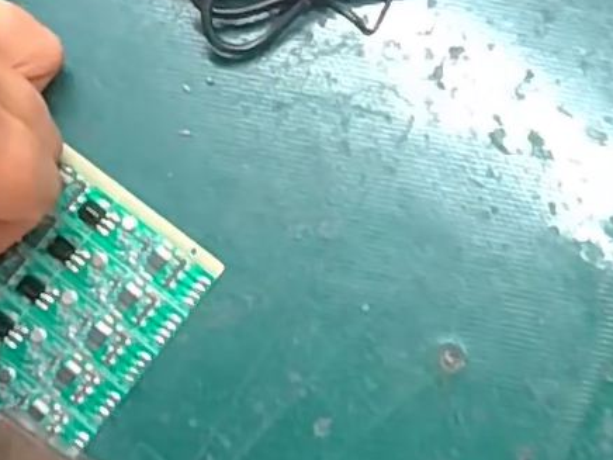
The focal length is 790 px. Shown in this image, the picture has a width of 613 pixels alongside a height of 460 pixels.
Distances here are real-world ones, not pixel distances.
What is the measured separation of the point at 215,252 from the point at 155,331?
2.8 cm

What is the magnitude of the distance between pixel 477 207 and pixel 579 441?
72 millimetres

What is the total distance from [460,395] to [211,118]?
0.360 ft

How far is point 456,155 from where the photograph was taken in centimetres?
23.4

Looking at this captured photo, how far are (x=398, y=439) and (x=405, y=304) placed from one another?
3.8 centimetres

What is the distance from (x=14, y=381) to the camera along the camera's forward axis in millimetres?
228

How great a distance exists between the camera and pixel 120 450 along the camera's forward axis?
22.6 centimetres

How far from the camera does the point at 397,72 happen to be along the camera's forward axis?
23.9cm

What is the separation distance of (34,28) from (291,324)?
0.111 meters

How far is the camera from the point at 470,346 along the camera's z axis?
0.228 m

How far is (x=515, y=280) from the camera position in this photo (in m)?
0.230

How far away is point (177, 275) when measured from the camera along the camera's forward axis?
0.231 metres

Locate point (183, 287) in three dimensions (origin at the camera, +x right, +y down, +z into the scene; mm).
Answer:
(-36, 17, 231)

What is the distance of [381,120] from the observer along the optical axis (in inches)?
9.35

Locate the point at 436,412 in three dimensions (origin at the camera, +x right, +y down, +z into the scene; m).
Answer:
(0.037, 0.052, 0.226)

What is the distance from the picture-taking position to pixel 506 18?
0.240 meters

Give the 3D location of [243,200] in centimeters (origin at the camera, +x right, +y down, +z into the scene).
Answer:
(-1.9, -0.9, 23.6)

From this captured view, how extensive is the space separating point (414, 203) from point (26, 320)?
0.386 feet
